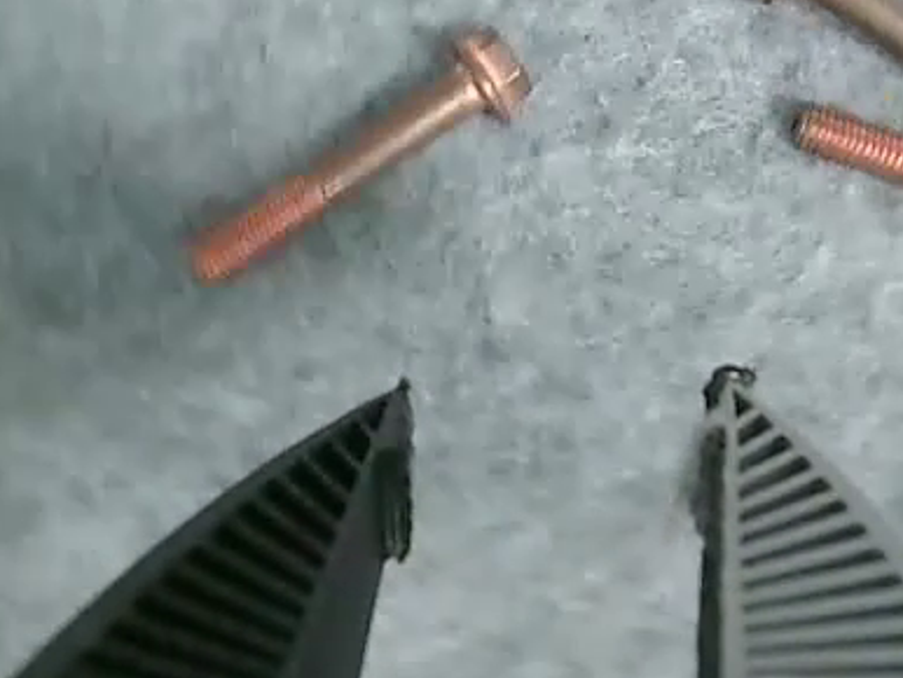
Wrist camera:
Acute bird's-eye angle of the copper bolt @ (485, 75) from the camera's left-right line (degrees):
34
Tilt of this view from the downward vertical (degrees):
7
